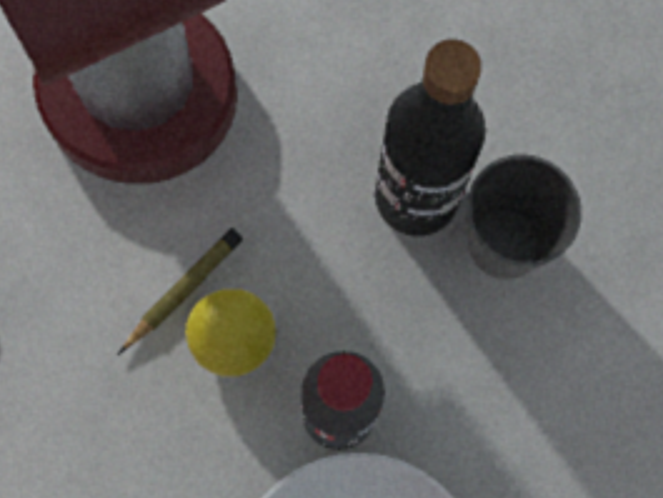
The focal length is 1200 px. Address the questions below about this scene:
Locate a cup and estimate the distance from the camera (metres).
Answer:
[521, 216], 0.842 metres

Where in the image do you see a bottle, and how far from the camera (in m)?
[431, 143], 0.685 m

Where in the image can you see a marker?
(183, 286)

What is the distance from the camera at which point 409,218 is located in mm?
804

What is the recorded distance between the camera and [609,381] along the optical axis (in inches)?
32.18

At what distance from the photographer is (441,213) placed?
0.80 meters

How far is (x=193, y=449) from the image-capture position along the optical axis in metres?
0.80
